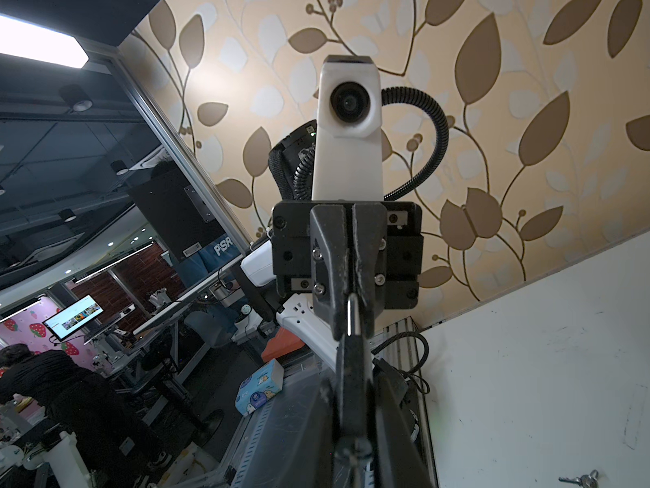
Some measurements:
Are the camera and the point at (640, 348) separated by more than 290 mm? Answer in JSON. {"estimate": true}
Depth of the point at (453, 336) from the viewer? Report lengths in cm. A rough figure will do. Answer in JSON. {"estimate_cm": 63}
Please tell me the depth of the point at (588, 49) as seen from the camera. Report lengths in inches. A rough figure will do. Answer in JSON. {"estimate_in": 19}
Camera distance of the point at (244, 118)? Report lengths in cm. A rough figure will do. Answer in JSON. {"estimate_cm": 69}
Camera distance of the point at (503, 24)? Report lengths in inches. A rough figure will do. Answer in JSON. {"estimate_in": 20}
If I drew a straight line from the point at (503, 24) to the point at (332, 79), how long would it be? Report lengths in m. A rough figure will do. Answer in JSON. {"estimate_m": 0.62}
